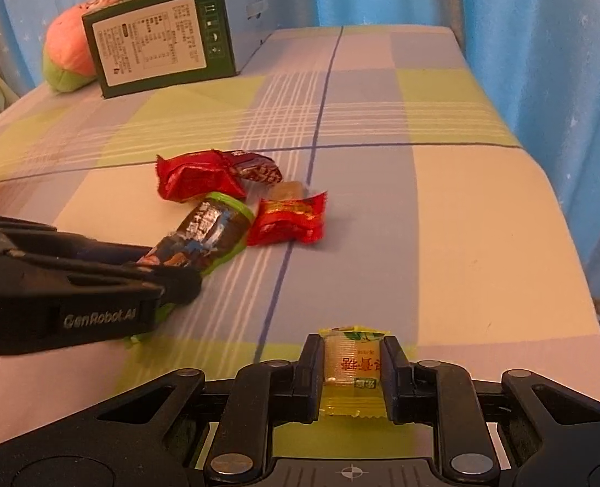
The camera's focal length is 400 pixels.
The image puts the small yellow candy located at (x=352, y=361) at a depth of 130 mm.
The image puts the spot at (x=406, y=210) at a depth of 252 mm.
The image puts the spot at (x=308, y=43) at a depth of 538 mm.
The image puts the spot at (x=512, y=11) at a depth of 550 mm.
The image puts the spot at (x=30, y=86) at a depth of 1236 mm.
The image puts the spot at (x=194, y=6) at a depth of 411 mm.
